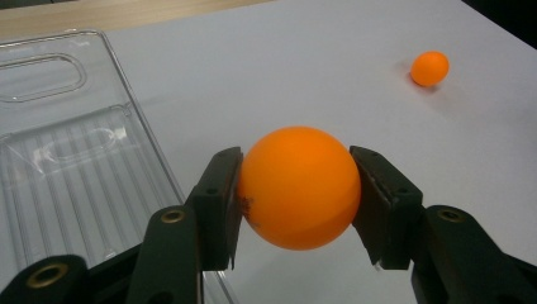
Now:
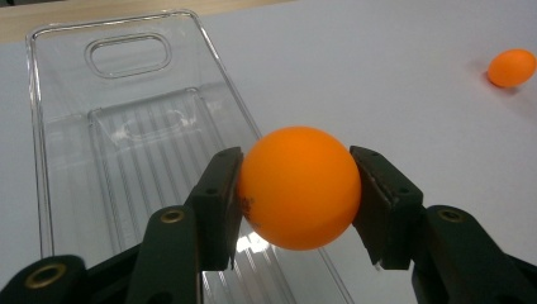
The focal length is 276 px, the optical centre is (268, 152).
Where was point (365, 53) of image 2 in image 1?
[297, 60]
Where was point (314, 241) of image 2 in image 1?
on the gripper
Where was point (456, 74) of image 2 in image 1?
[384, 75]
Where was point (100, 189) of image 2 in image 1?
[9, 223]
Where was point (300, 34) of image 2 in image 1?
[233, 43]
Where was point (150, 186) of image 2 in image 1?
[68, 214]
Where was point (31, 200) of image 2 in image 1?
out of view
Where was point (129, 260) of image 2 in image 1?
on the gripper
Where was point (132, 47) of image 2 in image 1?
[49, 65]
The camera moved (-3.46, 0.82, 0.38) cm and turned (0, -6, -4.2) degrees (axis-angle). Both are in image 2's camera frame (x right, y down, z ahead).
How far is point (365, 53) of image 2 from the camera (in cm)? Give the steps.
In image 1: (297, 60)
Lens distortion: small
Without the rotation = (297, 60) rotated by (0, 6, 4.2) degrees = (333, 62)
Disparity in x = 333 - 365 = -32 px
Pixels from centre = 333 - 268 = 65 px
Depth = (focal length * move right - pixels from centre * move ahead) / disparity = (276 * (-3.46) - 65 * 0.38) / (-32) = (-954.96 - 24.7) / (-32) = -979.66 / (-32) = 30.6 cm
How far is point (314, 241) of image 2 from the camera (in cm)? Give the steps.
In image 1: it moves with the camera, so can't triangulate
Estimated depth ~ 7.6 cm
